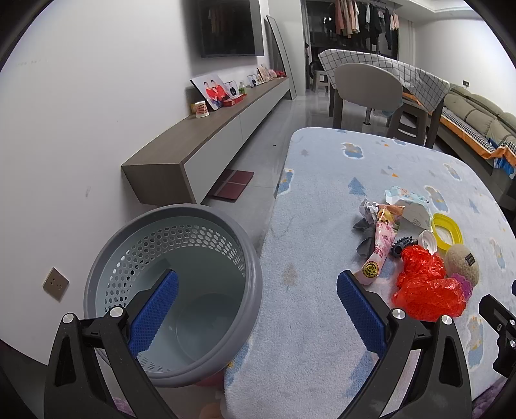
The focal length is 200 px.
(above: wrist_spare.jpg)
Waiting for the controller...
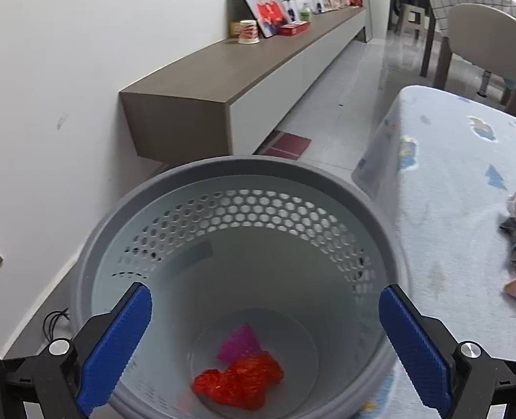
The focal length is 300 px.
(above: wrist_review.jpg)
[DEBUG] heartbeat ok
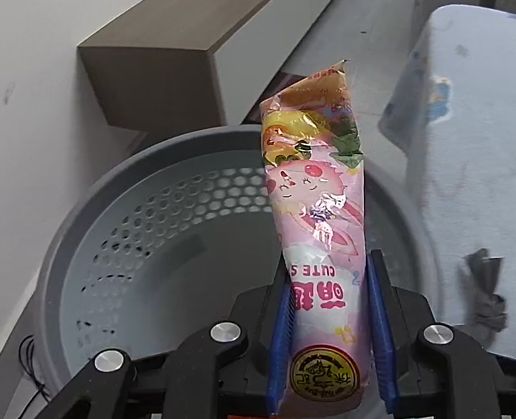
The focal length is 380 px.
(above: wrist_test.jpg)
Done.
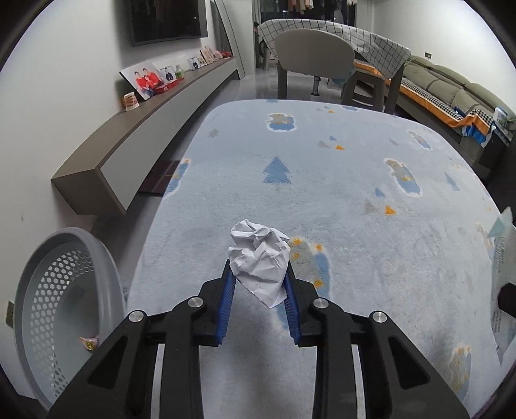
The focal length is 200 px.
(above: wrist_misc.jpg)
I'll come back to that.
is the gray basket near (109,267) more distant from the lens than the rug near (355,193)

no

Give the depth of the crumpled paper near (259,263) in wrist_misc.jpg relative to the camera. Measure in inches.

4.1

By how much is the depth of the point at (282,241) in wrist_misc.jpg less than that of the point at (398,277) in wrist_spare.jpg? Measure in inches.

3.4

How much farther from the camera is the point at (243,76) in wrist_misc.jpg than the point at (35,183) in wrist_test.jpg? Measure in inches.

75.2

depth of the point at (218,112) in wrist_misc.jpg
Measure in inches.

15.2

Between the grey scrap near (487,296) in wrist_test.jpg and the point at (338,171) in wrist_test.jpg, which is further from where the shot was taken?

grey scrap near (487,296) in wrist_test.jpg

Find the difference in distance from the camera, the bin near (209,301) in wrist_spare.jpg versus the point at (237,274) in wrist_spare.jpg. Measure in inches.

3.3

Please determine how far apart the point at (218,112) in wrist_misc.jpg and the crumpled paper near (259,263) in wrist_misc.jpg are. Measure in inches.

15.2

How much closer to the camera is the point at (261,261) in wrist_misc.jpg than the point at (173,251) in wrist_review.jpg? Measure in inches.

8.9

